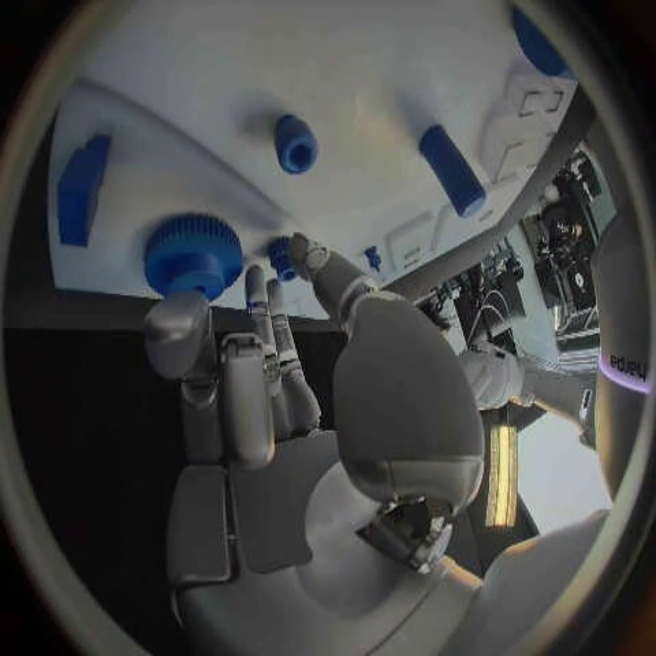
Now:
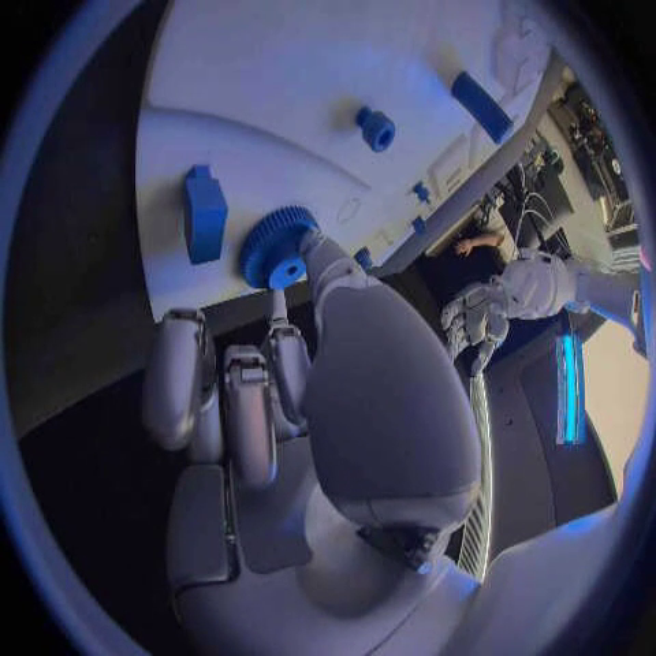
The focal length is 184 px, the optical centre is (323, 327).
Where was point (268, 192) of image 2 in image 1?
[175, 190]
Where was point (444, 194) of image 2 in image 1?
[400, 270]
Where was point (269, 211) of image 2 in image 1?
[177, 213]
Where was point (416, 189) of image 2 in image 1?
[368, 253]
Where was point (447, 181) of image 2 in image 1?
[405, 256]
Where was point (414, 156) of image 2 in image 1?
[368, 213]
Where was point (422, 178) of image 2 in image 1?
[377, 244]
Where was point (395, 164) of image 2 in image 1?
[342, 214]
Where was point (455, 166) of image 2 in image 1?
[415, 242]
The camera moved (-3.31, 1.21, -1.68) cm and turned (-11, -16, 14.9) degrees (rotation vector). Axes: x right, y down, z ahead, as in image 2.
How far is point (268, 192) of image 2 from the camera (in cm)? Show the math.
Match in image 1: (175, 190)
Lens distortion: too large to triangulate
Depth by eye: about 8.5 cm
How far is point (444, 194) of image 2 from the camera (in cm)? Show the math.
Match in image 1: (400, 270)
Lens distortion: too large to triangulate
Depth by eye: about 21.1 cm
